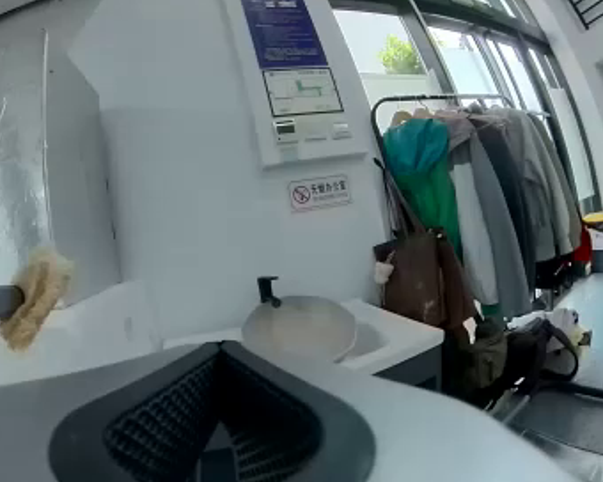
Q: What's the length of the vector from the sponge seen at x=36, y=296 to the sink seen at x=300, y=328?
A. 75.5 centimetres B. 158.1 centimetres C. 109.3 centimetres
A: A.
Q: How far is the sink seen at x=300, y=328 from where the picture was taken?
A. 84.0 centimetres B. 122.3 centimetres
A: A.
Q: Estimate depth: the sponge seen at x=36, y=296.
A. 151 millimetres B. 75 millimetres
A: A.
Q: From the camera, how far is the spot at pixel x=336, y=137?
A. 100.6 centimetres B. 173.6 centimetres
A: A.
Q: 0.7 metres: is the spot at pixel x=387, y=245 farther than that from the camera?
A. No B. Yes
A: B.
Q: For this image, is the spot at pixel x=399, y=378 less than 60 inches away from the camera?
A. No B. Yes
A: B.
